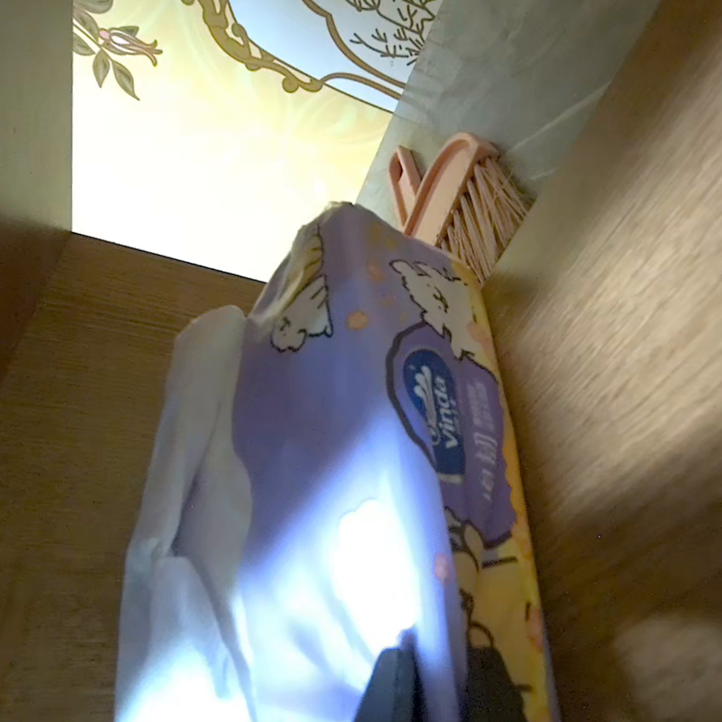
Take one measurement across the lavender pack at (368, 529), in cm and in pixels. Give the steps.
Physical size ≈ 8.9 cm
Endpoints: (126, 568), (524, 505)
Size in pixels = √((524 - 126)² + (568 - 505)²) = 403 px
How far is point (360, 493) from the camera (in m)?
0.10
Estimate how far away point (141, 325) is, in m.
0.24
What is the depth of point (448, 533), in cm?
10.1
